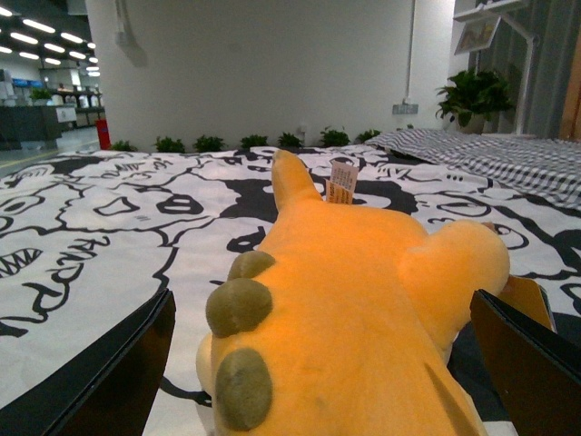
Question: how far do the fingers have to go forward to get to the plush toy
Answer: That'd be 34 mm.

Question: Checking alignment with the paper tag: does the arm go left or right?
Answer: Right, I think.

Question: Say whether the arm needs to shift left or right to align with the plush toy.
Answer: The answer is right.

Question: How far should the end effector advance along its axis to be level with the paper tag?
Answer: About 179 mm along the axis.

